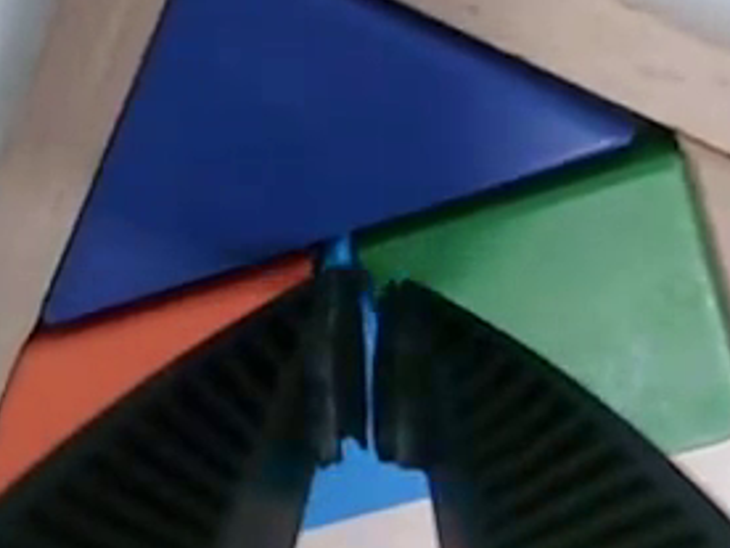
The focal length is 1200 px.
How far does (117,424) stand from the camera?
0.10 m

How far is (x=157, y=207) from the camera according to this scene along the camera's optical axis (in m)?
0.13

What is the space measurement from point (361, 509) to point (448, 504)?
0.146 ft

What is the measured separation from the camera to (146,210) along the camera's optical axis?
0.13m

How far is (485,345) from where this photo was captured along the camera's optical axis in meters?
0.12

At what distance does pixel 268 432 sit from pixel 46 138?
4.4 cm

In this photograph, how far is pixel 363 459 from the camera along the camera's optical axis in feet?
0.46

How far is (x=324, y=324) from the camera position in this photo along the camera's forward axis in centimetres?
12.1

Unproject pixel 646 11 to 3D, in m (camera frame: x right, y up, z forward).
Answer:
(0.029, 0.027, 0.121)

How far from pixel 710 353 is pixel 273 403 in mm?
54

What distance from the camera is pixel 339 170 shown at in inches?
5.04

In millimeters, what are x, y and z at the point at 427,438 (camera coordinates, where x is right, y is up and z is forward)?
(6, -15, 114)

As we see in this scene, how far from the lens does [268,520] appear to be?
0.11 metres

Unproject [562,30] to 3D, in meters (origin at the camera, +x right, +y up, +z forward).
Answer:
(0.020, 0.025, 0.121)

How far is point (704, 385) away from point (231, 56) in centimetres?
6.4

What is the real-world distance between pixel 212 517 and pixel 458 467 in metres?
0.02

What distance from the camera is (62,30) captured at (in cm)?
12.3
